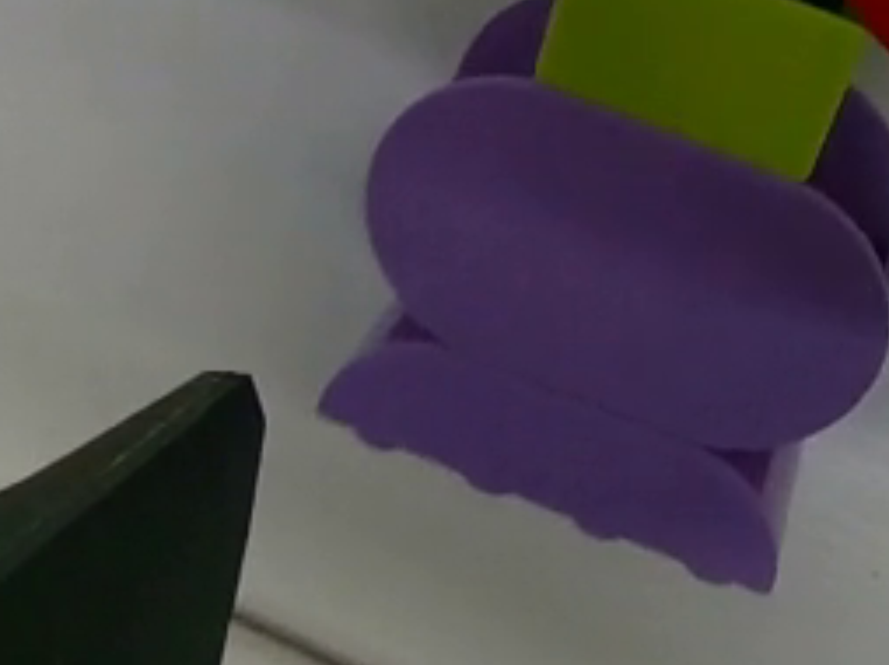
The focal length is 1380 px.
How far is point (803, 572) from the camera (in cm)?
20.9
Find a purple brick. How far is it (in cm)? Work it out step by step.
Location: (603, 299)
Edge pixels: (370, 171), (876, 376)
Apparent size = √((876 − 370)² + (376 − 171)²) = 546 px
True size ≈ 6.2 cm
Distance = focal length × true size / apparent size = 1380 × 6.2 / 546 = 15.7 cm
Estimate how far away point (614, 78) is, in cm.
14.6
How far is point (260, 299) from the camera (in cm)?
21.0
